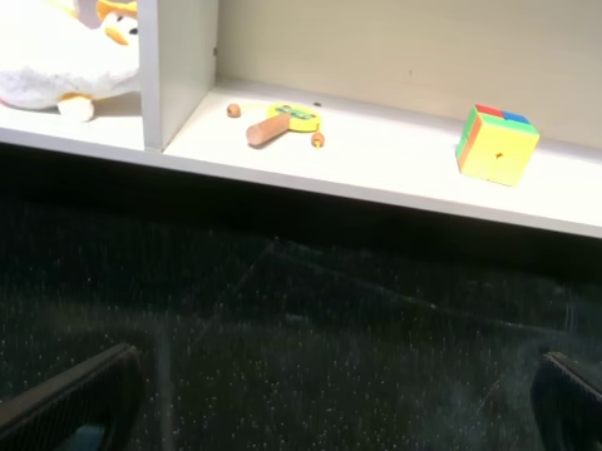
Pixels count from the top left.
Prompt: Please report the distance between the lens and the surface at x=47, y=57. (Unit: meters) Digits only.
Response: 0.306

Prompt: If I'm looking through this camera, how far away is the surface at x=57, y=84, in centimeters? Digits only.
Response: 31.5

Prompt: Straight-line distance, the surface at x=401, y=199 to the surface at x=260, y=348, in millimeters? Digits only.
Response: 152

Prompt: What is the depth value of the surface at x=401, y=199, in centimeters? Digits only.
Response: 31.4

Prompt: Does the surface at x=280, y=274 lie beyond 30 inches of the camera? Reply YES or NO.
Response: NO.

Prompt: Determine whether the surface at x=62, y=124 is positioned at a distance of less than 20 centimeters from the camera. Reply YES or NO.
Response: NO.

